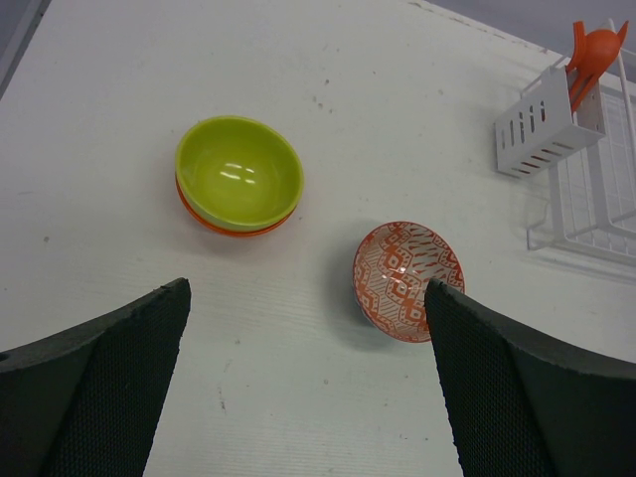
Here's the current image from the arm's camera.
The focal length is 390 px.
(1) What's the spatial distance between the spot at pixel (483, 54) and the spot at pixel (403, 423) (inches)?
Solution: The Euclidean distance from the spot at pixel (483, 54) to the spot at pixel (403, 423) measures 20.6 inches.
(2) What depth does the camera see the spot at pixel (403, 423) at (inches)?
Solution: The spot at pixel (403, 423) lies at roughly 14.8 inches from the camera.
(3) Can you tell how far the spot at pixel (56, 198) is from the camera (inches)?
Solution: The spot at pixel (56, 198) has a depth from the camera of 13.8 inches.
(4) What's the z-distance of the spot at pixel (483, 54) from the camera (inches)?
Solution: The distance between the camera and the spot at pixel (483, 54) comes out to 22.6 inches.
